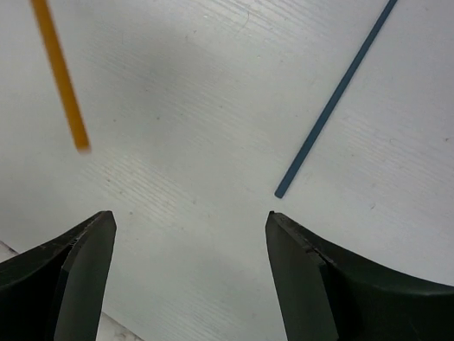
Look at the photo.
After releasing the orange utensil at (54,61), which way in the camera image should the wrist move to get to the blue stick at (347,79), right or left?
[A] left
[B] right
B
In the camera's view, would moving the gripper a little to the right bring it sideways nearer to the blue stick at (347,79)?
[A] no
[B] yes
B
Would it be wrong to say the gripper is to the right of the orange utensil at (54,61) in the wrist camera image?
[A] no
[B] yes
A
